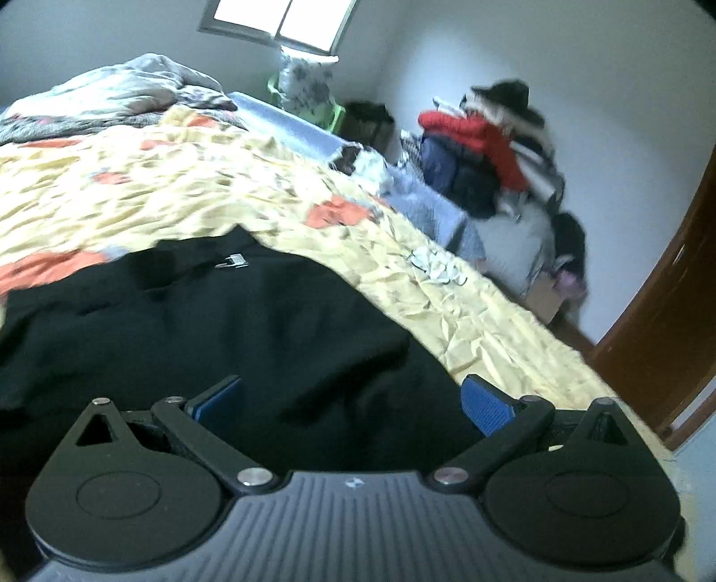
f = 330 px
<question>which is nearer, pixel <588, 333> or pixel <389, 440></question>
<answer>It's pixel <389, 440>.</answer>
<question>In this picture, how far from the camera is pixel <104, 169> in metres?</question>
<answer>About 0.415 m.</answer>
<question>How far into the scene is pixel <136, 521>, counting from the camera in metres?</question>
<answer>Maybe 0.039 m.</answer>
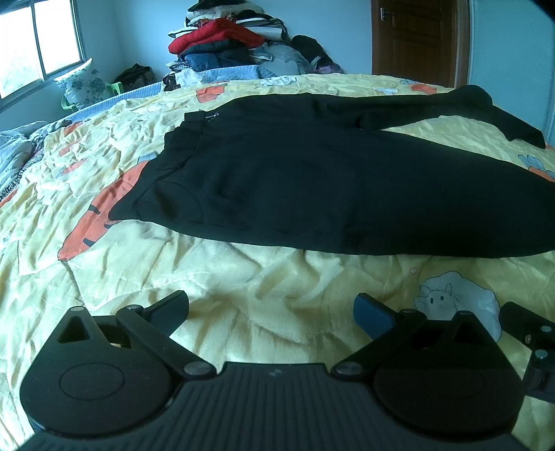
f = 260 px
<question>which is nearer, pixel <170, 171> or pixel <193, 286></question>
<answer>It's pixel <193, 286>.</answer>
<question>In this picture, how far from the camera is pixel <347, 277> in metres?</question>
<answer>About 0.173 m.</answer>
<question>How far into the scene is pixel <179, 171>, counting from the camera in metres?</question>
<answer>Maybe 0.300 m.</answer>
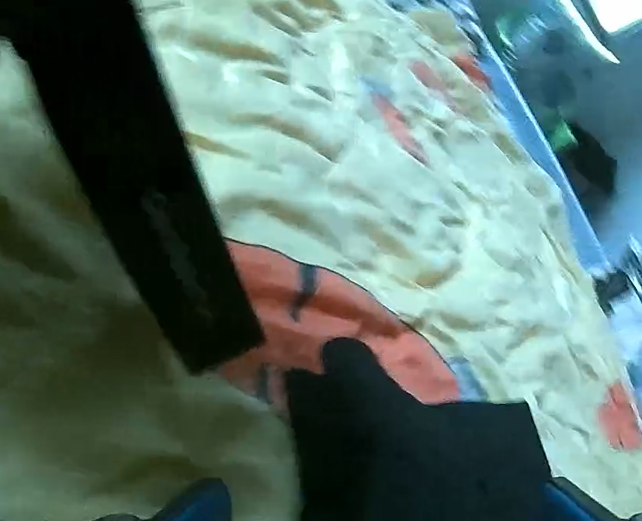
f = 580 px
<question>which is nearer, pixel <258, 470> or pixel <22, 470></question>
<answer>It's pixel <22, 470>.</answer>
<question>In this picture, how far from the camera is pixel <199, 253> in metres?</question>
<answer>About 0.106 m.</answer>
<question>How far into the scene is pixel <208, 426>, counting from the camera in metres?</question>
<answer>Maybe 0.150 m.</answer>
